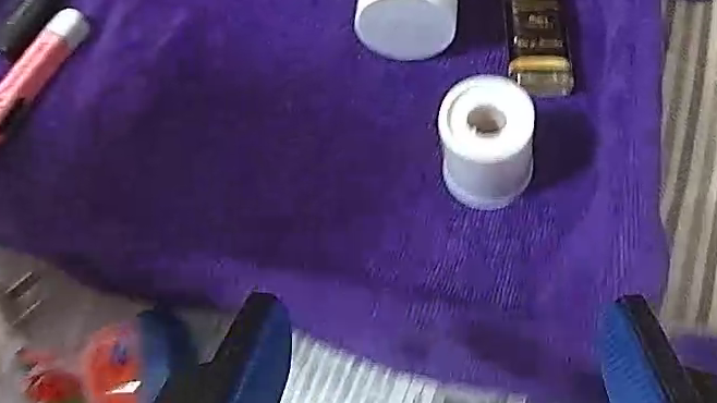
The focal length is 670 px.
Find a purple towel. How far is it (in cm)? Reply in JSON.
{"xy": [223, 146], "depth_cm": 23.3}
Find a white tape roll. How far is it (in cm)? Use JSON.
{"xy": [484, 117], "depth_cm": 20.4}
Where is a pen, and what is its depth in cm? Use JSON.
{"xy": [24, 82], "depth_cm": 24.2}
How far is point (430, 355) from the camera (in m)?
0.173
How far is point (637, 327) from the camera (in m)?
0.101
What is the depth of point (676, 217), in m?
0.216
